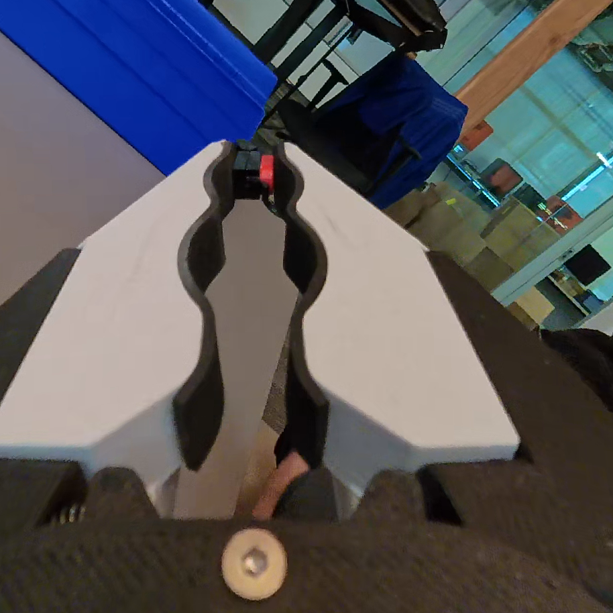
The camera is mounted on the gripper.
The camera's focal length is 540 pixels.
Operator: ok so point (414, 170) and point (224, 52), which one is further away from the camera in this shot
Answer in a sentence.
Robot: Point (414, 170) is the more distant one.
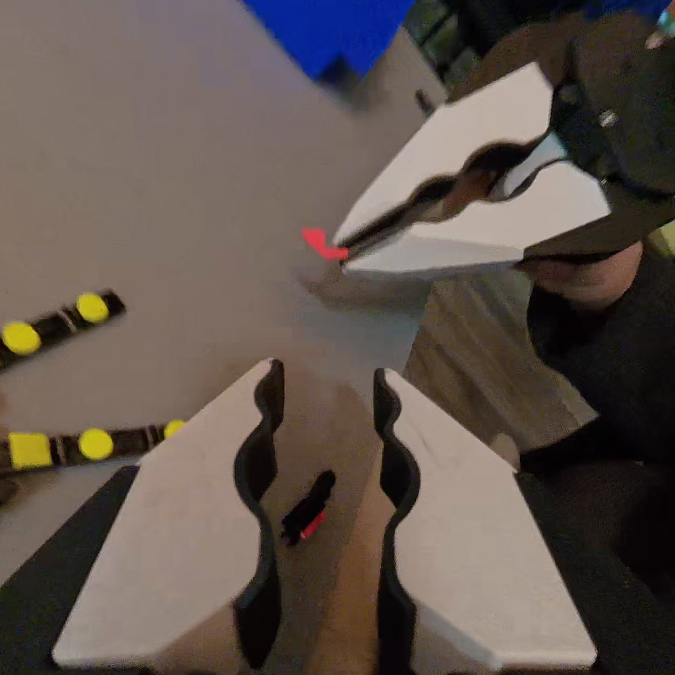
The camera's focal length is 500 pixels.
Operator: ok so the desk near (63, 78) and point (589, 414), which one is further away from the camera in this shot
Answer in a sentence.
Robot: Point (589, 414) is the more distant one.
